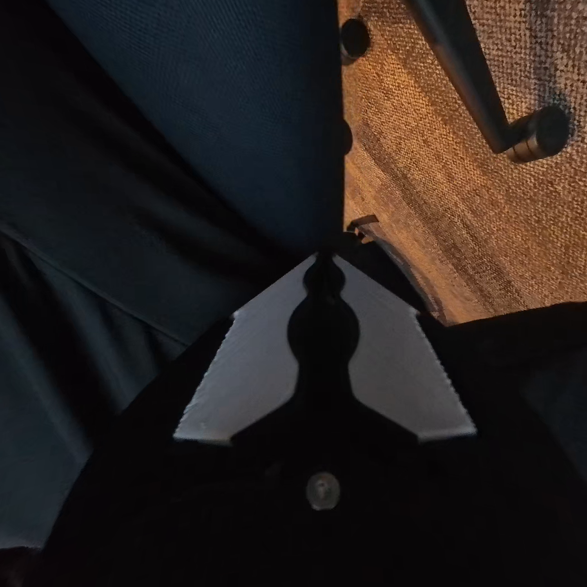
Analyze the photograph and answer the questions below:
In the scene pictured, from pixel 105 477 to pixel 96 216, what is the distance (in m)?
0.09

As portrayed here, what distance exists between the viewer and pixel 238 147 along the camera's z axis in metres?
0.13

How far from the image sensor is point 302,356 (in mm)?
92

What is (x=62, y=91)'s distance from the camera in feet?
0.38

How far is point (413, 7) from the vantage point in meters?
0.29

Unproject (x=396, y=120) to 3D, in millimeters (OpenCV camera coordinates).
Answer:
(220, -358, 632)

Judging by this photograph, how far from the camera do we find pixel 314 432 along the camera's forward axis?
0.10 meters

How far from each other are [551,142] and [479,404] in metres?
0.48

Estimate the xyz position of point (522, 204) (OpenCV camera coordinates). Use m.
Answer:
(0.387, -0.148, 0.488)

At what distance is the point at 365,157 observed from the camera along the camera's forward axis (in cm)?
80.6

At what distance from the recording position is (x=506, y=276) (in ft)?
2.01

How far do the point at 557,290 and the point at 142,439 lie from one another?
0.69 metres

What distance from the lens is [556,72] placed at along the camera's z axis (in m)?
0.34

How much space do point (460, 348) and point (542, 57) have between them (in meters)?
0.48

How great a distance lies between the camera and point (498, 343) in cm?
18.4

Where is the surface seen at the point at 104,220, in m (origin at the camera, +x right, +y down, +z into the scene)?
(-0.068, -0.026, 0.123)

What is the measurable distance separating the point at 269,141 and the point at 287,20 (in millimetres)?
38

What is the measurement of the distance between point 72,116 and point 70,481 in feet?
0.53
